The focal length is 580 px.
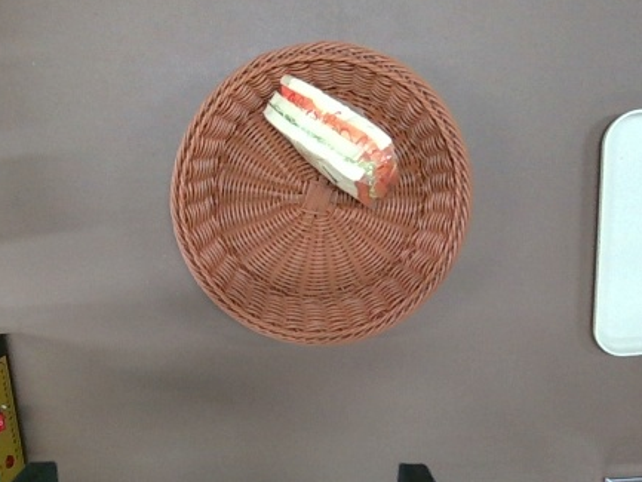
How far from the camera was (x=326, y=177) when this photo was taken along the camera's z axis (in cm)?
60.1

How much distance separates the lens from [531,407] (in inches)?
26.52

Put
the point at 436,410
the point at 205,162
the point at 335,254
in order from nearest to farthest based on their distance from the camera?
the point at 205,162, the point at 335,254, the point at 436,410

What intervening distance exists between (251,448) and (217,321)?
162mm

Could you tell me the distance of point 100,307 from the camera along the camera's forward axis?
2.055 ft

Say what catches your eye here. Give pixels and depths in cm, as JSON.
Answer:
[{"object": "basket", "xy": [319, 192], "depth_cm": 60.9}]

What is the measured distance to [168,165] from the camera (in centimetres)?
60.8

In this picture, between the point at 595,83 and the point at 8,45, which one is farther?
the point at 595,83

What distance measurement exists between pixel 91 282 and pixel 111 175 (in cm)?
12.1

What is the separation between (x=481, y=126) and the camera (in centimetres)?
62.3

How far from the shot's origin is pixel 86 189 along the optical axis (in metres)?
0.61

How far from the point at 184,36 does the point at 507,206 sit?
38.1 centimetres

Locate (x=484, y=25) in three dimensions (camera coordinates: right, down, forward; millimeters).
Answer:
(161, -214, 608)

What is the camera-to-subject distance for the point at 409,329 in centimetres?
65.1

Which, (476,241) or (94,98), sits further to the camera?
(476,241)

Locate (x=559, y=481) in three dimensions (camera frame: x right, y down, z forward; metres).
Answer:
(0.286, 0.289, 0.690)

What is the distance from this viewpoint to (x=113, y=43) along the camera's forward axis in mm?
587

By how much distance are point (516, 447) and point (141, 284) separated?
0.48 meters
